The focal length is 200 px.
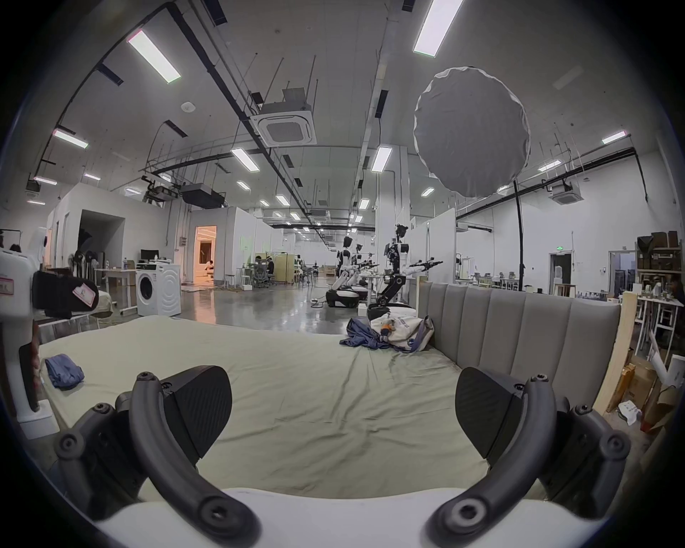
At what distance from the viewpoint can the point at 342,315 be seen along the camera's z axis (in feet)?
12.318

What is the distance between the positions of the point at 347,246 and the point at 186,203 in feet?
22.872

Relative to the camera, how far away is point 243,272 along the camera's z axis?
662.1cm

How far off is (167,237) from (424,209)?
1066.1 centimetres

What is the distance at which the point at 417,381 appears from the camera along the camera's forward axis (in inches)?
25.80

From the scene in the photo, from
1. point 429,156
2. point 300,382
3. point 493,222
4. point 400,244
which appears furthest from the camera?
point 493,222

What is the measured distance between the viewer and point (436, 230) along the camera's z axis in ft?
10.315

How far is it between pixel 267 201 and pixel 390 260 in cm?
675.2

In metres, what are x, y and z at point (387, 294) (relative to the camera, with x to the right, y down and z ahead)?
(0.650, 0.283, 2.870)

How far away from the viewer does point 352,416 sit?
47.2cm

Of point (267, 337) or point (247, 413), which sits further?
point (267, 337)

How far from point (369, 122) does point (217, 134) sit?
4709 millimetres

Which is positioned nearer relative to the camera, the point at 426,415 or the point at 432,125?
the point at 426,415

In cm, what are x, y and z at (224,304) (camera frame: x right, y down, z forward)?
(-264.0, 67.9, 403.0)

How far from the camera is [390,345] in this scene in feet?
3.351

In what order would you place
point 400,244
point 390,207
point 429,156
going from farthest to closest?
point 390,207, point 400,244, point 429,156

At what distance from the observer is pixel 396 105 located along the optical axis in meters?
3.927

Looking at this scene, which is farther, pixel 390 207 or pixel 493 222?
pixel 493 222

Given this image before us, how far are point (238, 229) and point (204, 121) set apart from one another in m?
4.075

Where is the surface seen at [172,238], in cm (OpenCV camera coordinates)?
(-646.9, -138.5, 587.9)

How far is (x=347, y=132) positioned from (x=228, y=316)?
19.593ft

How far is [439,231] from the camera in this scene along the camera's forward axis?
3.009 m

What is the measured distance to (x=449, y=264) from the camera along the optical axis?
8.826 feet
